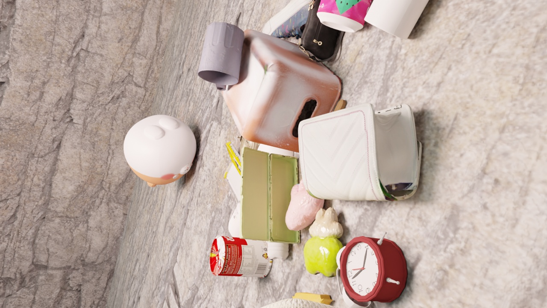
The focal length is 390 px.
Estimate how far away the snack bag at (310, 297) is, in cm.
70.1
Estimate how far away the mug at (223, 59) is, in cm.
82.6
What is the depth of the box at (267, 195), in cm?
79.4
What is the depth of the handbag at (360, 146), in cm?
61.6
